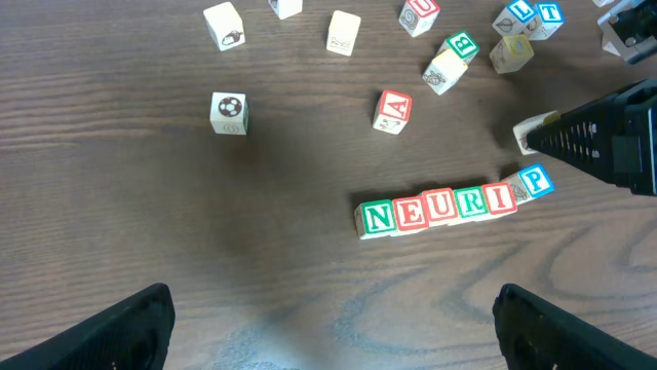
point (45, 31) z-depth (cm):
34.2
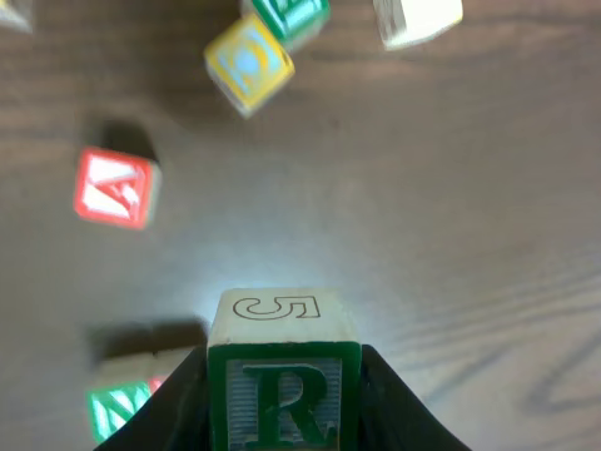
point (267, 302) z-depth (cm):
9.5
